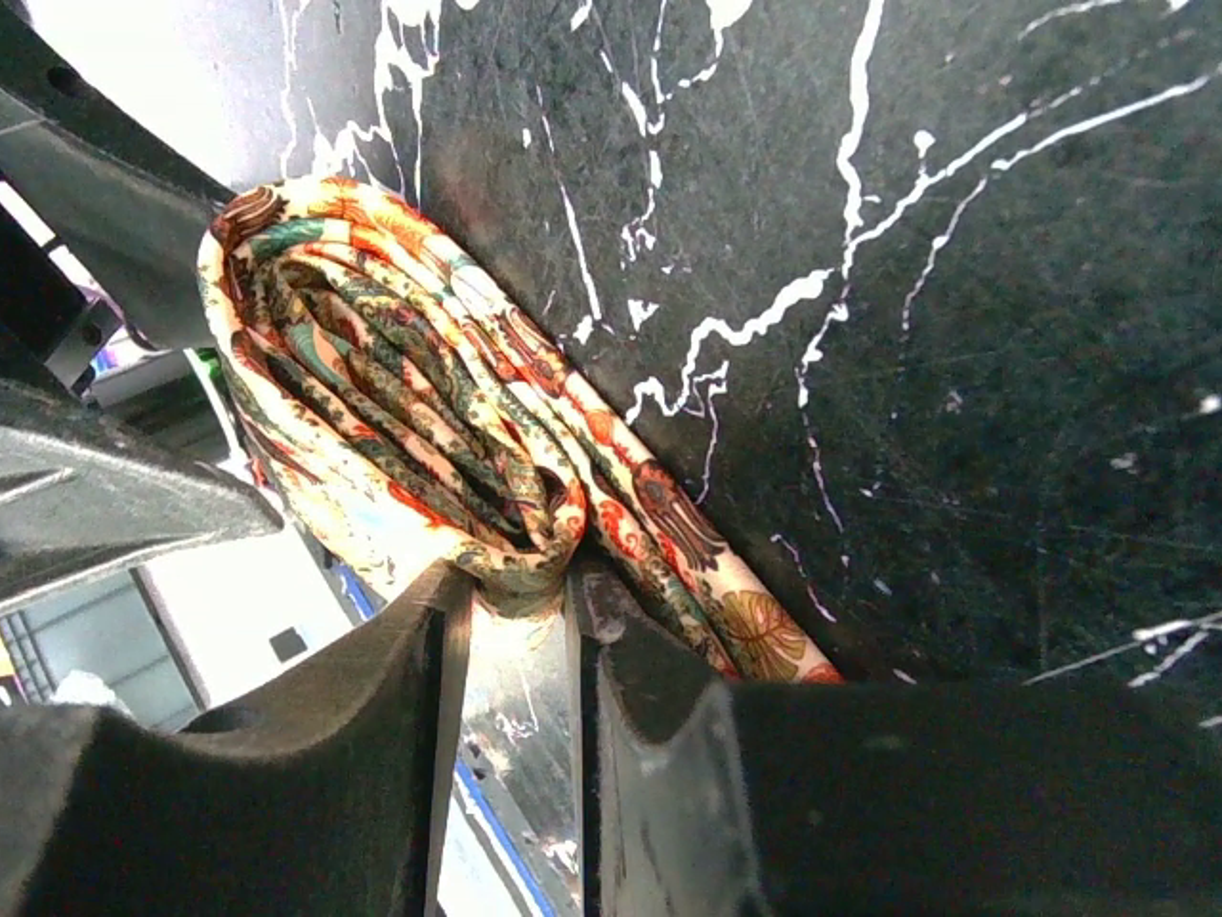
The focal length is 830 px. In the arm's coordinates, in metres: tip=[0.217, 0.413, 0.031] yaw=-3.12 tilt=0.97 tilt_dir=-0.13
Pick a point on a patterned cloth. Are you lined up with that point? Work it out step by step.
Patterned cloth: at (442, 447)
Where the gripper would land if lowered straight down: (515, 564)
Offset right in the picture ≈ -0.019 m
Offset up in the picture ≈ 0.015 m
Picture right, in the arm's axes = (cos(yaw), sin(yaw)) = (cos(-3.12), sin(-3.12)) = (-1.000, -0.022)
Picture up, in the arm's axes = (-sin(yaw), cos(yaw)) = (0.022, -1.000)
Move = offset right · picture right + offset up · picture up = -0.019 · (-1.000, -0.022) + 0.015 · (0.022, -1.000) = (0.019, -0.015) m
Target = tip + move = (0.217, 0.413) + (0.019, -0.015) = (0.236, 0.398) m
Distance to move = √(0.019² + (-0.015)²) = 0.024 m
Lined up (within 0.02 m)? 0.024 ≥ 0.02, so no
